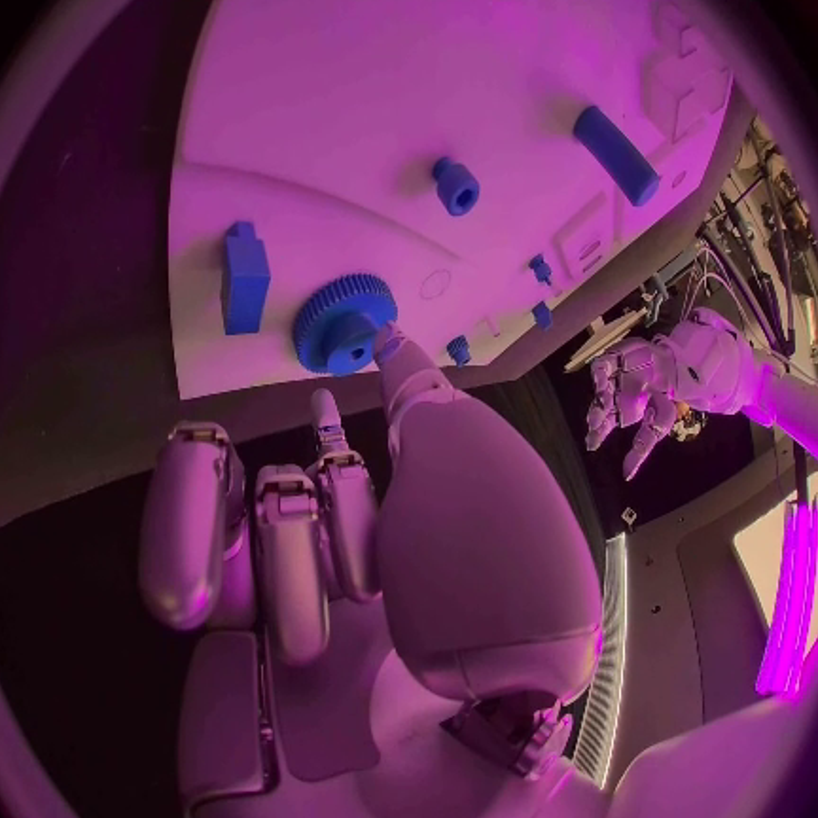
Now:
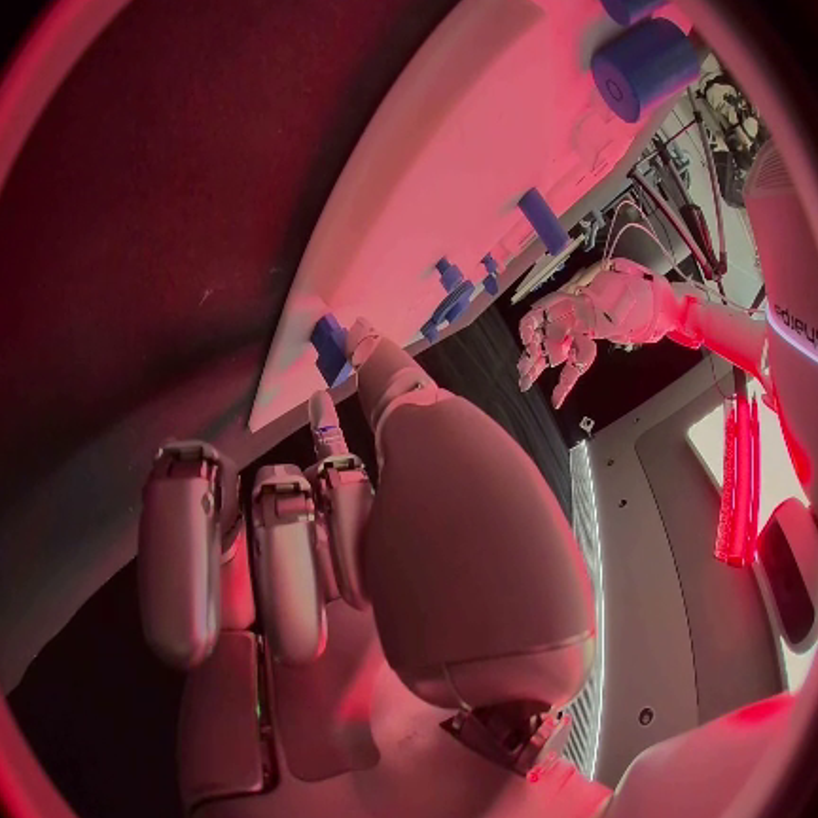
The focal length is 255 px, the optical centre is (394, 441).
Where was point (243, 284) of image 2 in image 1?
[107, 143]
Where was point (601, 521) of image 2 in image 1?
[630, 627]
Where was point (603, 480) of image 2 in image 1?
[638, 581]
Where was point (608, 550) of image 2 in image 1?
[633, 657]
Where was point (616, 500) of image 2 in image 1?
[649, 605]
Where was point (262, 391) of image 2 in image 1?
[179, 338]
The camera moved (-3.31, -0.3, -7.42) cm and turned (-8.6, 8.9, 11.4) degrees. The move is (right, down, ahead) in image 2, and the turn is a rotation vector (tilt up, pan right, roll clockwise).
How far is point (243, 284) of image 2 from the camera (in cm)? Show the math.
In image 1: (107, 143)
Lens distortion: too large to triangulate
Estimated depth ≈ 7.4 cm
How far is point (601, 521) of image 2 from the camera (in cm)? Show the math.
In image 1: (630, 627)
Lens distortion: too large to triangulate
Estimated depth ≈ 167.3 cm
